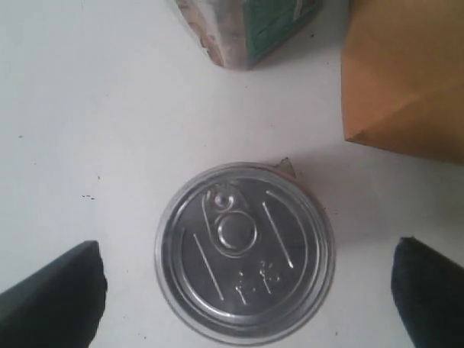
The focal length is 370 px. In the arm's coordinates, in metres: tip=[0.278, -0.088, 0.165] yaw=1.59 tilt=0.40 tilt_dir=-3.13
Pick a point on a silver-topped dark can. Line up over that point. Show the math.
Silver-topped dark can: at (244, 254)
Where the gripper would land: (246, 247)
Offset right in the picture ≈ -0.001 m
Offset up in the picture ≈ -0.003 m
Picture right, in the arm's axes = (cos(yaw), sin(yaw)) = (cos(1.59), sin(1.59)) = (-0.019, 1.000)
Picture up, in the arm's axes = (-sin(yaw), cos(yaw)) = (-1.000, -0.019)
Move = offset right · picture right + offset up · picture up = -0.001 · (-0.019, 1.000) + (-0.003) · (-1.000, -0.019) = (0.003, -0.001) m
Goal = tip + move = (0.278, -0.088) + (0.003, -0.001) = (0.281, -0.089) m
Distance to move = √(0.003² + (-0.001)²) = 0.003 m
Already lined up (within 0.02 m)? 0.003 < 0.02, so yes
